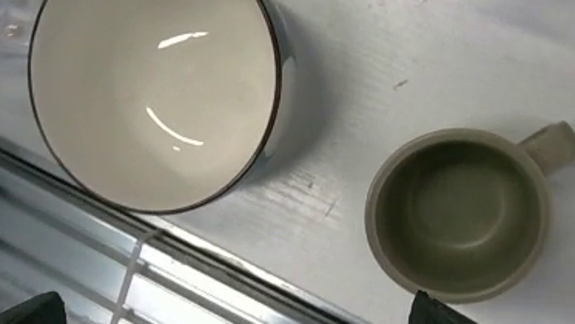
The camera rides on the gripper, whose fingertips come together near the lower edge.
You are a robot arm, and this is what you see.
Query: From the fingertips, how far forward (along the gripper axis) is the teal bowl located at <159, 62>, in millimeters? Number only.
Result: 184
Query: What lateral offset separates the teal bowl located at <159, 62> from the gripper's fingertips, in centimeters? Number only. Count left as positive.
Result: 4.5
